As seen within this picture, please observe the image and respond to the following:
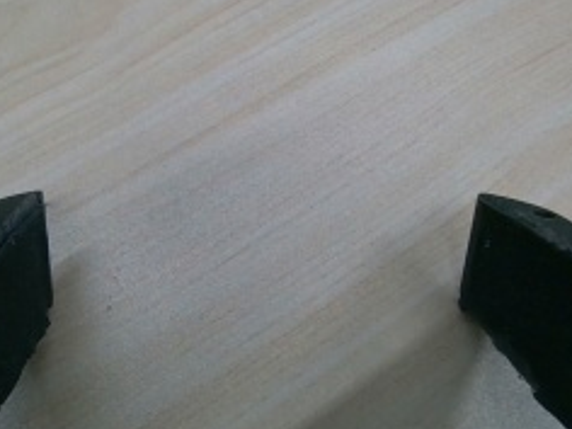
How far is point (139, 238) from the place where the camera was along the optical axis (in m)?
0.117

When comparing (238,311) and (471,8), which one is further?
(471,8)

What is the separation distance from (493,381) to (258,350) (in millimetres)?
44

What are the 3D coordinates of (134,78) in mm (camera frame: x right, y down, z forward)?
(-40, -36, 133)

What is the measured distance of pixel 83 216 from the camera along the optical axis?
0.380ft

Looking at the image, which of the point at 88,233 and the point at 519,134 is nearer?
the point at 88,233

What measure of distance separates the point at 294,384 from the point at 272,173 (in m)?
0.048

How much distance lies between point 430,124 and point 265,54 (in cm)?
4.6

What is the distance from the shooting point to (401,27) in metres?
0.150

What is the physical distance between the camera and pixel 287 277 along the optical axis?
0.119 meters

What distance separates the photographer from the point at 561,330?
0.271 ft

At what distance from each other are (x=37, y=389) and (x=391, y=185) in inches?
3.51

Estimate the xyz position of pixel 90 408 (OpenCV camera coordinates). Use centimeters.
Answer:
(-4.0, 3.9, 10.3)

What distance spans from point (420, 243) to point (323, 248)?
0.89 inches

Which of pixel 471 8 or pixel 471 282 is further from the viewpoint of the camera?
pixel 471 8

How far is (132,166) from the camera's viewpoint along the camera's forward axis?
0.405ft

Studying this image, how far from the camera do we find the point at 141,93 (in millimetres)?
131

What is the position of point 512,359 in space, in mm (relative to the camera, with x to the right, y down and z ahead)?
(36, 23, 92)

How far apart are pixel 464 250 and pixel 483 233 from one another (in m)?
0.034

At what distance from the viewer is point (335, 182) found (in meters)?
0.129

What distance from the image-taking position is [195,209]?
122 millimetres
